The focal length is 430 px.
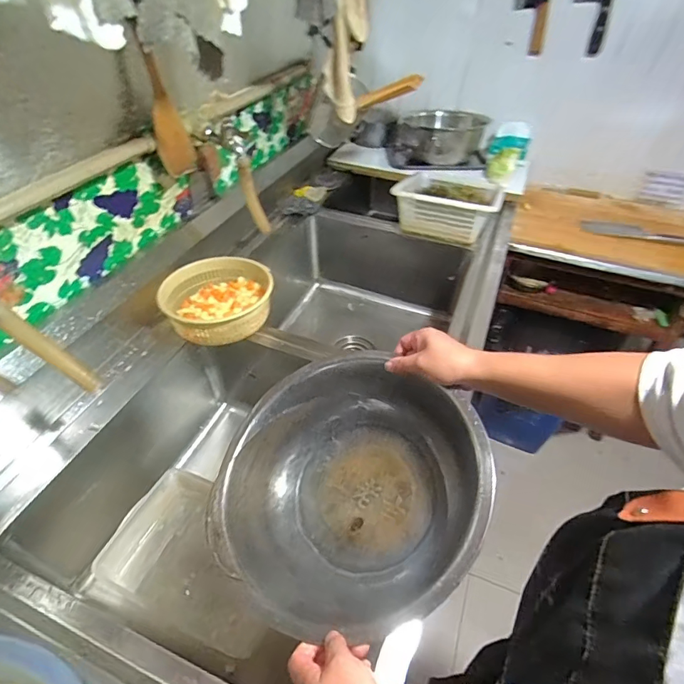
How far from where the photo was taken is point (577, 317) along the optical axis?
4.206ft

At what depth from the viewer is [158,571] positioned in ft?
2.404

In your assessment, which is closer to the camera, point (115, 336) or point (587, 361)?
point (587, 361)

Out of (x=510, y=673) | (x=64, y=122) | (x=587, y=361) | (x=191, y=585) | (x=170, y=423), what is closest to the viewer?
(x=510, y=673)

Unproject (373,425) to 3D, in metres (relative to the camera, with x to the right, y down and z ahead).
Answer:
(0.044, 0.117, 0.601)

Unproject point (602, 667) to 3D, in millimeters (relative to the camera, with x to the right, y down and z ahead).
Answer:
(124, 155, 205)

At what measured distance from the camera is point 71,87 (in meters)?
0.602

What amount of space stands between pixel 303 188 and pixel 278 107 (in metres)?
0.214

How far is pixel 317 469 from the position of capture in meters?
0.581

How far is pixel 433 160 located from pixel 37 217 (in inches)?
40.81

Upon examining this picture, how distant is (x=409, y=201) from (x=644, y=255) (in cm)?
66.4

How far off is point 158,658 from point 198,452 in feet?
1.703

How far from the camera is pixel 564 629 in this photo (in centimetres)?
23.8

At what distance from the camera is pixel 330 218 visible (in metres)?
1.128

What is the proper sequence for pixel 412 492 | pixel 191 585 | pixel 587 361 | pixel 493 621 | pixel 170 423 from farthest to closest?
1. pixel 493 621
2. pixel 170 423
3. pixel 191 585
4. pixel 412 492
5. pixel 587 361

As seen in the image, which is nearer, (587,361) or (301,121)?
(587,361)

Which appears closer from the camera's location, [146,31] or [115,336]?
[146,31]

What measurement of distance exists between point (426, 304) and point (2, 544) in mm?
1011

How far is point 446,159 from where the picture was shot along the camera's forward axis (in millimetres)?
1282

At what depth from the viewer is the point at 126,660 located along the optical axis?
45.2cm

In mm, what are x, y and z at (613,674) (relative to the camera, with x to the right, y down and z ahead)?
(125, 153, 197)

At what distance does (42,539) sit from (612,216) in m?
1.568

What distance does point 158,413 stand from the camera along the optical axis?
857 millimetres
